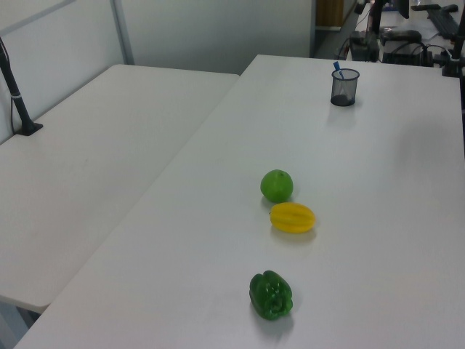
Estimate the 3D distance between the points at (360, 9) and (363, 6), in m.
0.01
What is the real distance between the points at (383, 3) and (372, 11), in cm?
3.5
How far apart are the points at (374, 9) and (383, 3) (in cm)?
2.9
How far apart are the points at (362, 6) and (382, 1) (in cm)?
9.6
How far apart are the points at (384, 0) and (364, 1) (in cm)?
9.1
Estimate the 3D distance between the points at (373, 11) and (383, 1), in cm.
3.7
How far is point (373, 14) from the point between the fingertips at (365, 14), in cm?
4.3
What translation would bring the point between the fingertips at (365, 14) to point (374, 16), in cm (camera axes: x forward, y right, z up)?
2.8, 3.2, 0.6
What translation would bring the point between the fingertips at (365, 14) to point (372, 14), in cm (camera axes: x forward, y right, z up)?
3.1, 2.7, 1.1
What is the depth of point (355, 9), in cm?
113.4
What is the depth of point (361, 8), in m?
1.13
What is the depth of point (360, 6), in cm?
112.4
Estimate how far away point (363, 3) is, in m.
1.12
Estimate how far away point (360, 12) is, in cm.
113.3
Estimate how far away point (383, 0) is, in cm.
117.4
